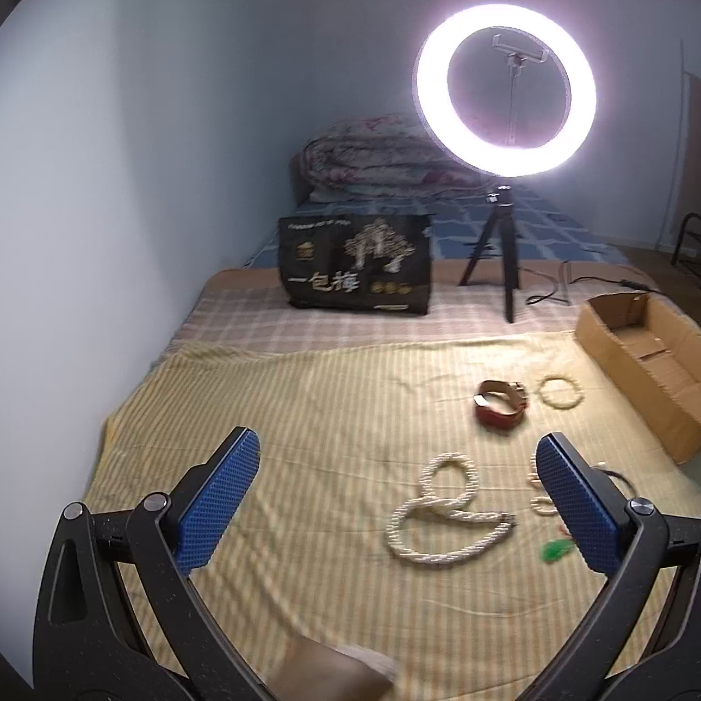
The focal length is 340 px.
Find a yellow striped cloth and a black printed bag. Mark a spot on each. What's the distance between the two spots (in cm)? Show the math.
Yellow striped cloth: pixel (349, 425), depth: about 33.8 cm
Black printed bag: pixel (364, 262), depth: about 47.7 cm
Difference in the image plane: about 19.9 cm
Depth difference = 47.7 - 33.8 = 13.9 cm
Distance = sqrt(difference in the image plane^2 + depth difference^2) = sqrt(19.9^2 + 13.9^2) = 24.3 cm
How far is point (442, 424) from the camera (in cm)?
33.6
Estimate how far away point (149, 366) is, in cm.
40.0
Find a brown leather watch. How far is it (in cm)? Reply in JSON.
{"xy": [512, 390], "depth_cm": 34.9}
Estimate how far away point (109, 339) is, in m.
0.316
